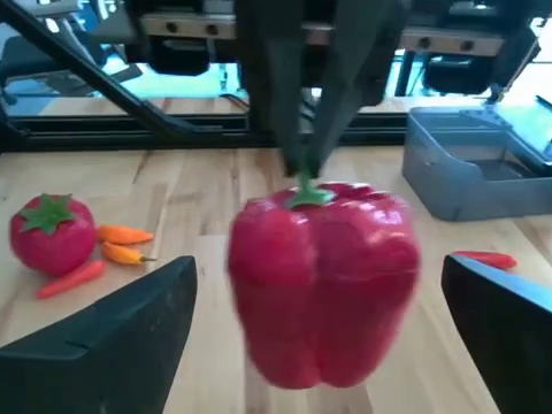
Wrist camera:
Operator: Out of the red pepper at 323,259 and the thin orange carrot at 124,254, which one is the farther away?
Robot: thin orange carrot
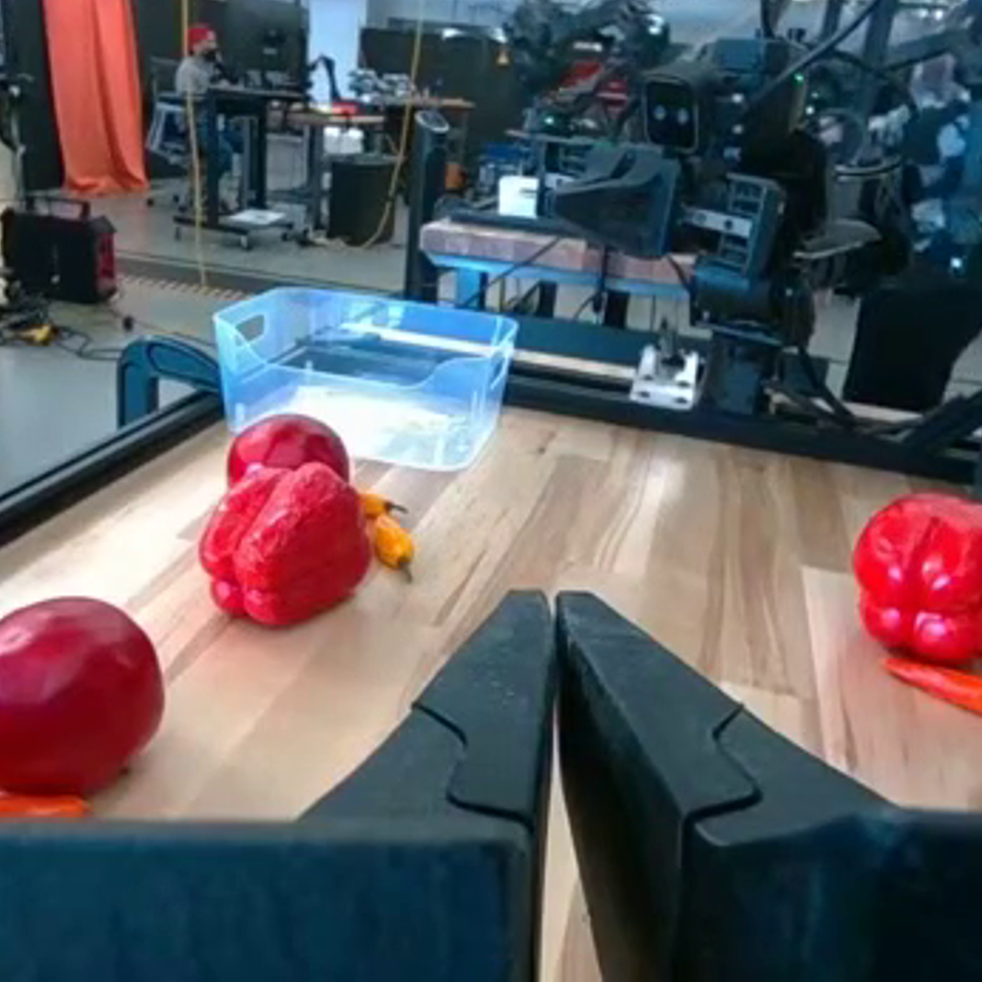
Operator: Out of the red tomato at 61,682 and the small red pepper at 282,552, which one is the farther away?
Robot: small red pepper
